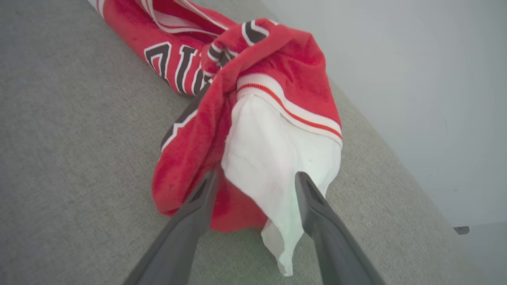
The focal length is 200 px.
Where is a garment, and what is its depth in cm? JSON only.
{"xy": [258, 127], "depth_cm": 10.7}
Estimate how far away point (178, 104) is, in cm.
18.1
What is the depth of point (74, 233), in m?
0.126
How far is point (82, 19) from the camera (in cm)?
18.5
